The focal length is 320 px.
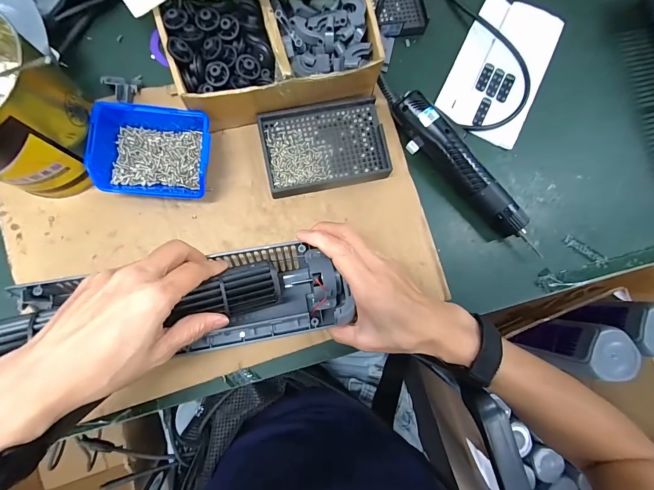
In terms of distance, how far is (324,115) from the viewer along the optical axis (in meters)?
0.359

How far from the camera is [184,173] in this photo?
33.8cm

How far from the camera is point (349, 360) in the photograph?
50.8 cm

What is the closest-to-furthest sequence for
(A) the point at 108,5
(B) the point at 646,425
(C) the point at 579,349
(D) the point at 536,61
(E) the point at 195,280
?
(E) the point at 195,280 → (A) the point at 108,5 → (D) the point at 536,61 → (C) the point at 579,349 → (B) the point at 646,425

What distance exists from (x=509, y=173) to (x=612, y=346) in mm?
312

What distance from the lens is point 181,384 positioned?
32.5 cm

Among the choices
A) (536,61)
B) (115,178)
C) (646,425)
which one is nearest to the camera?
(115,178)

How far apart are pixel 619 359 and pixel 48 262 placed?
75.2cm

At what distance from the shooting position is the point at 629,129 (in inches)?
16.50

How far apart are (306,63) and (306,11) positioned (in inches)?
2.00

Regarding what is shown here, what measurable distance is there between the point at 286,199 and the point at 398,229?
0.133m

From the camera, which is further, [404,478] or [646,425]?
[646,425]

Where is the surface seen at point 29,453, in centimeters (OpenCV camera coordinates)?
(-17.5, 12.3, 18.7)

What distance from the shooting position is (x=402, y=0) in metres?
0.388

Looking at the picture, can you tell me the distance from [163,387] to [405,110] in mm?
389

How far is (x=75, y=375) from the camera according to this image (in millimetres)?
186

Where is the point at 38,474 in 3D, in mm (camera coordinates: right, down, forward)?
(-777, 619, 856)

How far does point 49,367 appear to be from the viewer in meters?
0.185

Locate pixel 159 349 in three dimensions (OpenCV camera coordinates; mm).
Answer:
(-117, 73, 222)

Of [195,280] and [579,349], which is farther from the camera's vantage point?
[579,349]

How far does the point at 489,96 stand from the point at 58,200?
19.98 inches

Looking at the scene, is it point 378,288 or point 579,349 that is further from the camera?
point 579,349

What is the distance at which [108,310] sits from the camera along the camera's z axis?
200 mm
